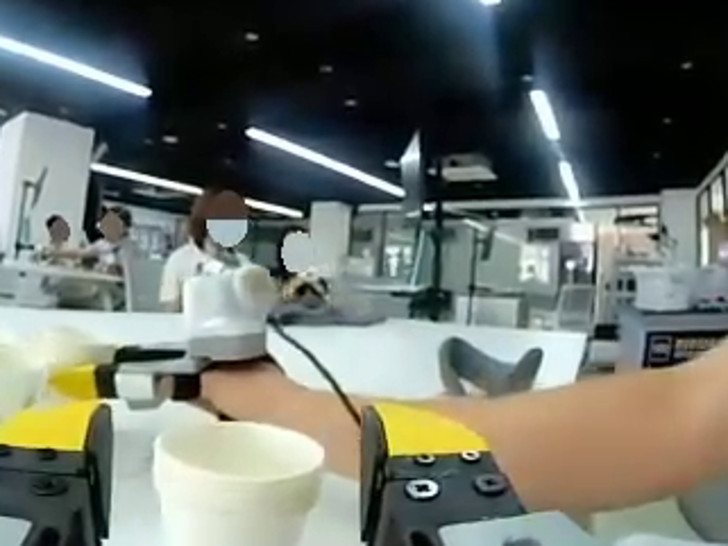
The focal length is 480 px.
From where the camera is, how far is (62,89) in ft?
12.20

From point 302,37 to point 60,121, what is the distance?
3.11 m

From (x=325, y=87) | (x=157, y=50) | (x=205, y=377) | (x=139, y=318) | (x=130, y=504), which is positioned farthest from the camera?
(x=325, y=87)

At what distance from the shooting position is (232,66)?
11.376ft

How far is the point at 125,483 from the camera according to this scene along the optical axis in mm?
309

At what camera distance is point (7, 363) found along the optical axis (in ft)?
0.94

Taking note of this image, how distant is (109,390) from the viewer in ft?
1.15

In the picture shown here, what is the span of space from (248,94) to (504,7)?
2360 mm

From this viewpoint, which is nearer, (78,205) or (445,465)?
(445,465)

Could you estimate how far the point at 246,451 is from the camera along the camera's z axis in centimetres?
20.0

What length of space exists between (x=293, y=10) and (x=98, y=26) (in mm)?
1454

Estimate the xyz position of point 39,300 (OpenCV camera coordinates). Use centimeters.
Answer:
(-197.0, 24.1, 248.9)

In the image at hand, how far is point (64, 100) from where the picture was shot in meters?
3.96

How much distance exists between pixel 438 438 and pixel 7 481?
0.284 feet

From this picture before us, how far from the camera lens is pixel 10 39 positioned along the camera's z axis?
261.4 cm

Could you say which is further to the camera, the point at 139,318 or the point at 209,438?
the point at 139,318

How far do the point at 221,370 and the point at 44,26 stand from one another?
142.68 inches

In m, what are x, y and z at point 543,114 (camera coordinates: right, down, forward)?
(1.788, -1.415, 4.234)

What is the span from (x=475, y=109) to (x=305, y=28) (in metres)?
1.93

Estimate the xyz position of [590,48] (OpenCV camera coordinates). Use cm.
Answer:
(184.0, -157.1, 311.1)

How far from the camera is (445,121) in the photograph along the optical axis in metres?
4.50

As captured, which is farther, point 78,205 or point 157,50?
point 78,205

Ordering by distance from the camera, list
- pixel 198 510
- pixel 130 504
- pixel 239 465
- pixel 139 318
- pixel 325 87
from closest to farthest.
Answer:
pixel 198 510, pixel 239 465, pixel 130 504, pixel 139 318, pixel 325 87
